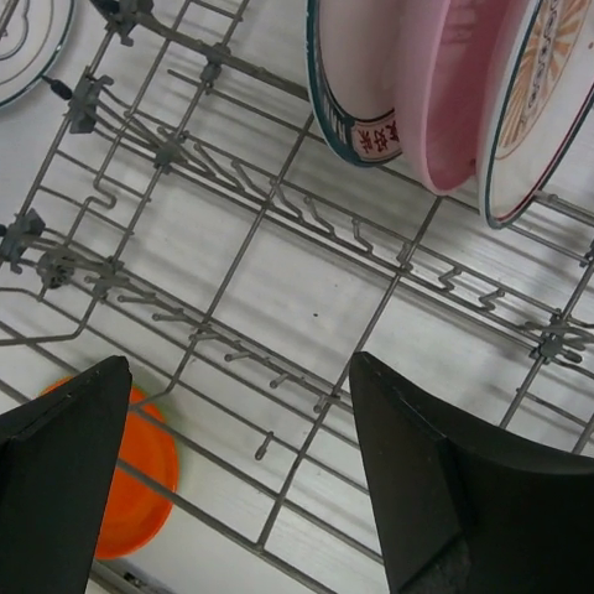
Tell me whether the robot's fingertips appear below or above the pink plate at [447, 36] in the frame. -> Below.
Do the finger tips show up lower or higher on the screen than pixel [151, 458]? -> Higher.
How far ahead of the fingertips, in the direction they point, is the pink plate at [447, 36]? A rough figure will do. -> 12 centimeters.
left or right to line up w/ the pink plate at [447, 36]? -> Right.
